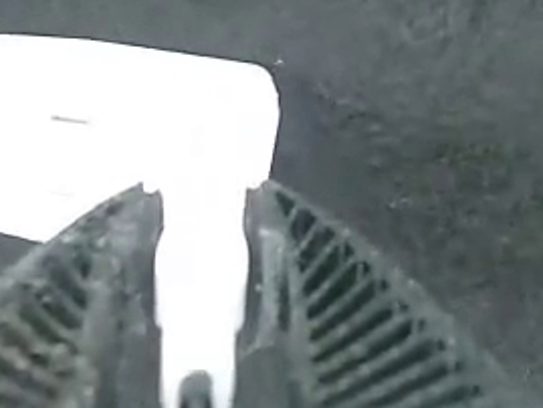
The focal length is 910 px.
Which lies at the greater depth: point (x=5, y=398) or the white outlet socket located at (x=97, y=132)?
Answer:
white outlet socket located at (x=97, y=132)
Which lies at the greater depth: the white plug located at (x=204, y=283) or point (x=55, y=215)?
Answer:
point (x=55, y=215)
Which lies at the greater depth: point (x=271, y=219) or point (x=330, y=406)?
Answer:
point (x=271, y=219)
